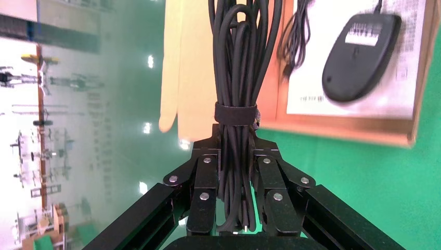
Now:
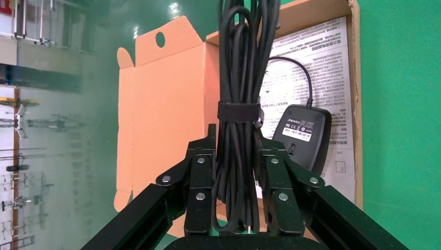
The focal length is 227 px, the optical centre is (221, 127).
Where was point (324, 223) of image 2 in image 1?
on the gripper
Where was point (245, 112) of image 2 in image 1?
moved
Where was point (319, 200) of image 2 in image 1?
on the gripper
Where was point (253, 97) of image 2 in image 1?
on the gripper
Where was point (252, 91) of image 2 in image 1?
on the gripper
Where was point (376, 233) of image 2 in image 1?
on the gripper
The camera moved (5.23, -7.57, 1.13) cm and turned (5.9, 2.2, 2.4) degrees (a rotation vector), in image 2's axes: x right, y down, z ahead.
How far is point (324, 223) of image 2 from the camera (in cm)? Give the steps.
In image 1: it moves with the camera, so can't triangulate
Estimated depth ~ 9.6 cm
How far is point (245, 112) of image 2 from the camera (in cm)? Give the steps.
In image 1: it moved, so can't triangulate
Estimated depth ~ 13.3 cm
